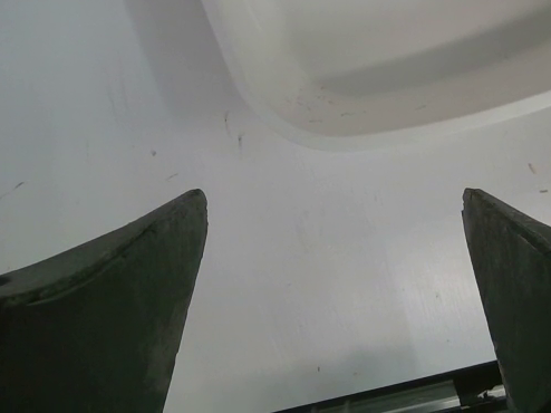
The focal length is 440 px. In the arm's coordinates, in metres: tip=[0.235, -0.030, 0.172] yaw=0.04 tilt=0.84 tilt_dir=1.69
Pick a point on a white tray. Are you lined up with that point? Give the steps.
White tray: pixel (387, 11)
Going straight down, the gripper lands at: (357, 161)
Error right in the image ~ 0.022 m
Error up in the image ~ 0.104 m
Image right, in the arm's axes = (cos(yaw), sin(yaw)) = (cos(0.04), sin(0.04)) = (0.999, 0.040)
Image up, in the arm's axes = (-sin(yaw), cos(yaw)) = (-0.040, 0.999)
Move = error right * image right + error up * image up = 0.022 * (0.999, 0.040) + 0.104 * (-0.040, 0.999) = (0.018, 0.105) m
Target = tip + move = (0.235, -0.030) + (0.018, 0.105) = (0.253, 0.075) m
Distance to move = sqrt(0.018**2 + 0.105**2) = 0.107 m
Lined up (within 0.02 m)? 0.107 >= 0.02, so no
